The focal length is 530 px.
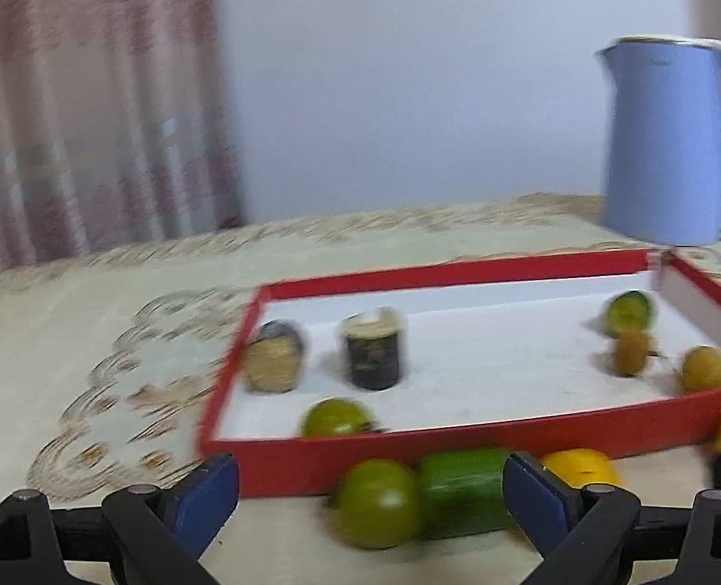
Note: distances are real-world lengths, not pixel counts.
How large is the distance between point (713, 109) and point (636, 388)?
1.267 feet

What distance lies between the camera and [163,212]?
3.970ft

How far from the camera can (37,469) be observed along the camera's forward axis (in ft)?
0.791

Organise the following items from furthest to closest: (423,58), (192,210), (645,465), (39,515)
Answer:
(192,210) → (423,58) → (645,465) → (39,515)

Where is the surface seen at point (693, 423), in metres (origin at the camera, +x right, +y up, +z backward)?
(0.153, -0.058, -0.202)

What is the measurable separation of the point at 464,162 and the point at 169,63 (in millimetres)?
756

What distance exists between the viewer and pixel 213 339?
1.227 feet

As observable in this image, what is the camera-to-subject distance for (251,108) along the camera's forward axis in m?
1.301

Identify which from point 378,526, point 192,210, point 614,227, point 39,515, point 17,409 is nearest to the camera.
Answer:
point 39,515

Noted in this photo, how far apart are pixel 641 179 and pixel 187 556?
563 mm

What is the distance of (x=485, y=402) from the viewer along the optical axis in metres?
0.267

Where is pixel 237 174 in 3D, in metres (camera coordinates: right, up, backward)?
(-0.333, 0.321, -1.382)

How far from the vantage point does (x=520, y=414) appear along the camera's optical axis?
254 millimetres

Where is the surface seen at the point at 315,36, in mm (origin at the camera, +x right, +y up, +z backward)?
(-111, 623, -1173)

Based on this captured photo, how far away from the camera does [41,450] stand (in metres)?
0.257

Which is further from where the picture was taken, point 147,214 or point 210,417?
point 147,214

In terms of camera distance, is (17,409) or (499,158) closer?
(17,409)

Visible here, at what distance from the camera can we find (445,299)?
0.375 m

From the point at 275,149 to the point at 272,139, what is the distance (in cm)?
2.8

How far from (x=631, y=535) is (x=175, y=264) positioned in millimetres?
555

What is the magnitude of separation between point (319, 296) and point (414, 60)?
0.936 m

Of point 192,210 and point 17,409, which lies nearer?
point 17,409

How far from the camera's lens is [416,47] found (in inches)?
43.75
